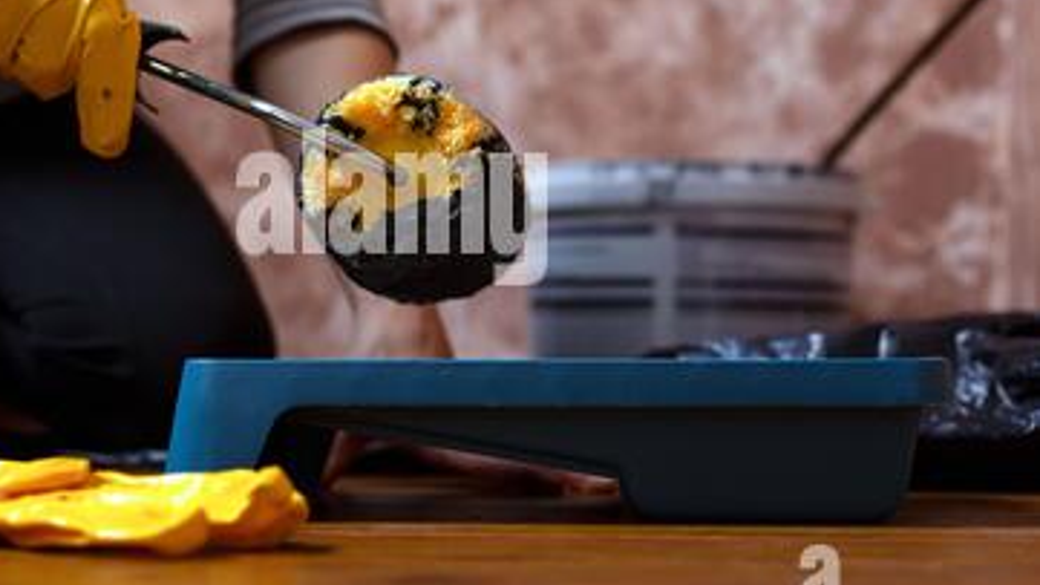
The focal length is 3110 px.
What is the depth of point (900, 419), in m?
1.387
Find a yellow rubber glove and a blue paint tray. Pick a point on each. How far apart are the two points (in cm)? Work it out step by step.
Yellow rubber glove: pixel (56, 508), depth ≈ 128.5 cm
Blue paint tray: pixel (594, 425), depth ≈ 138.4 cm
Offset across the image ≈ 23.1 cm
Depth offset = 138.4 − 128.5 = 9.9 cm
Distance = √(offset across the image² + depth offset²) = √(23.1² + 9.9²) = 25.1 cm
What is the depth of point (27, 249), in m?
1.860
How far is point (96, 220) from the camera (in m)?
1.879
